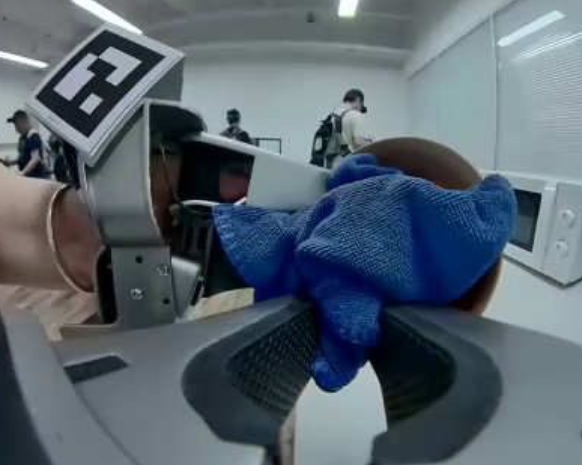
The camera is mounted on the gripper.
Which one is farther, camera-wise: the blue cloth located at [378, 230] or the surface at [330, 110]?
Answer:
The surface at [330, 110].
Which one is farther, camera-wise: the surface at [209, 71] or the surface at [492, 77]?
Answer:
The surface at [209, 71].
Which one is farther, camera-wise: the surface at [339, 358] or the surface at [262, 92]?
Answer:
The surface at [262, 92].
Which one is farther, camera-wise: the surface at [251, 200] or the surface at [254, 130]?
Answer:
The surface at [254, 130].
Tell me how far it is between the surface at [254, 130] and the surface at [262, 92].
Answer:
2.0 feet.
